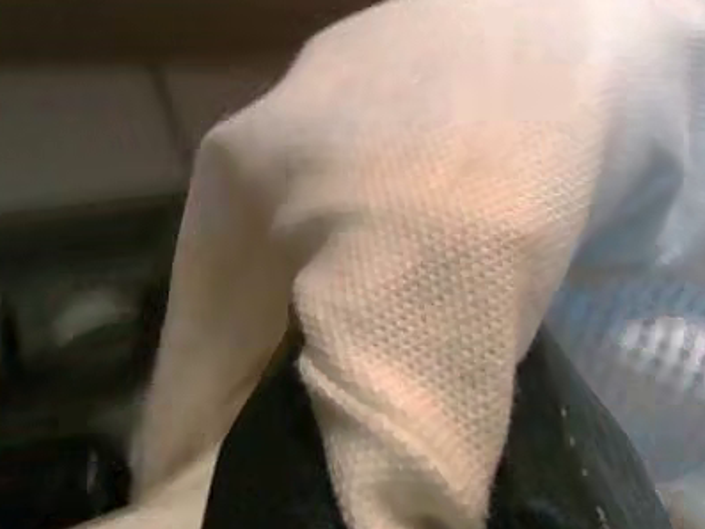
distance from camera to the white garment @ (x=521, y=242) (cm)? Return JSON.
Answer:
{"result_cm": 6.1}
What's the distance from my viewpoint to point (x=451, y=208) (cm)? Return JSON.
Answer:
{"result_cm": 6.1}
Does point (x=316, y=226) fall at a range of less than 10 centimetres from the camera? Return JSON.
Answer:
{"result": true}
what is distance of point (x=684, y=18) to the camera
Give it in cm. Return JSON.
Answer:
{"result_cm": 9.3}
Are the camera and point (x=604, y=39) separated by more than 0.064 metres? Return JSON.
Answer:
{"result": true}
